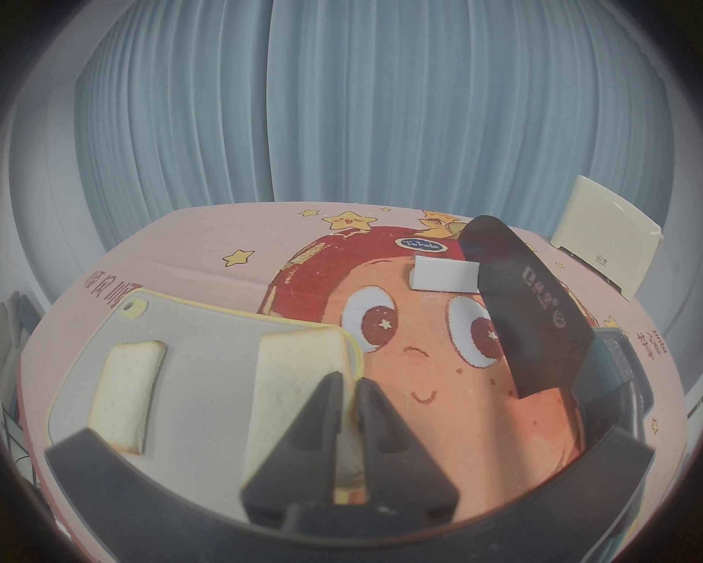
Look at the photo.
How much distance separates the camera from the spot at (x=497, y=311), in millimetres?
117
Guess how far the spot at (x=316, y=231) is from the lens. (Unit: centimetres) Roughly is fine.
25
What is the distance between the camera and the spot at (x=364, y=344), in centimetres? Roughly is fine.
12
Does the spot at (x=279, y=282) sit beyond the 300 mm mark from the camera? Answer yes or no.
no
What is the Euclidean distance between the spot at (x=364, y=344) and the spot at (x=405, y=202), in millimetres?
817
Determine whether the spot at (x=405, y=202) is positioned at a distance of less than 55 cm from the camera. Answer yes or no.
no
